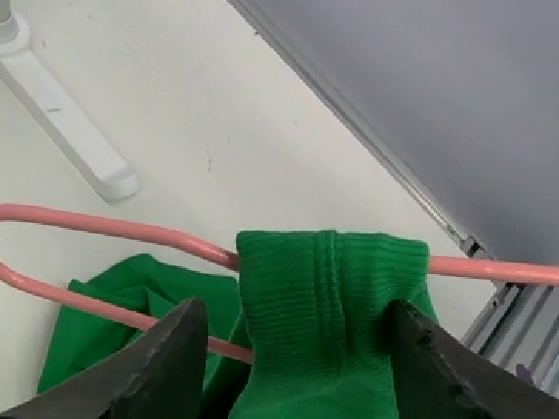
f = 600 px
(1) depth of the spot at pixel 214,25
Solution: 681 mm.
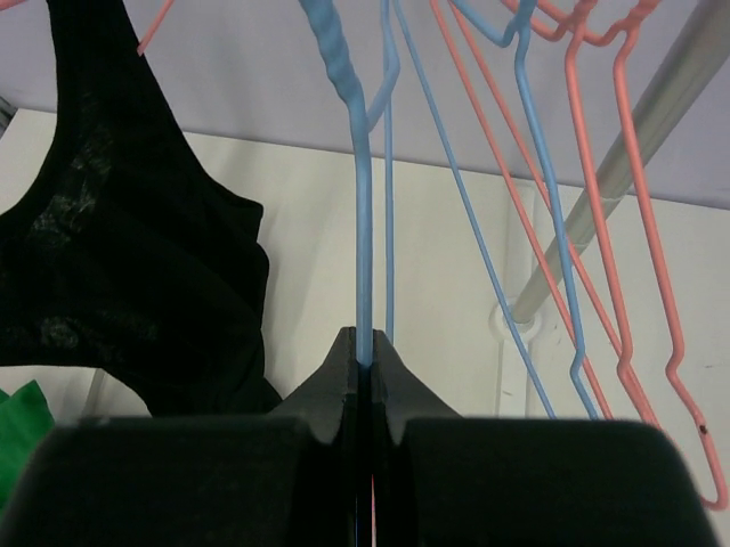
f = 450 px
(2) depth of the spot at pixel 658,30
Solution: 390 mm.
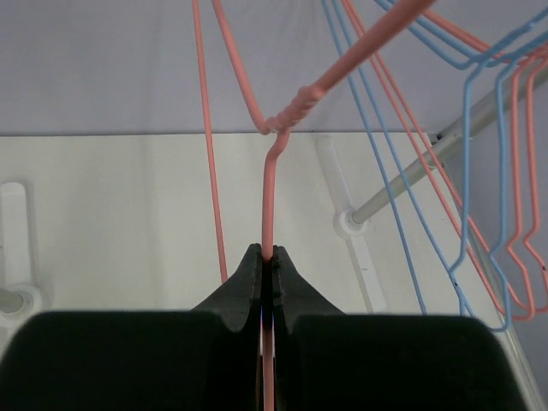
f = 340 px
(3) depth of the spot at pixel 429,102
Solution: 691 mm.
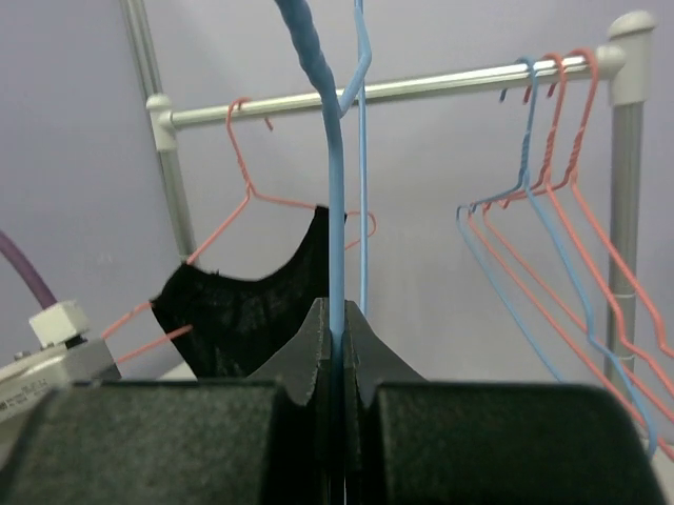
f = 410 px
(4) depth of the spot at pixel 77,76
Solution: 743 mm.
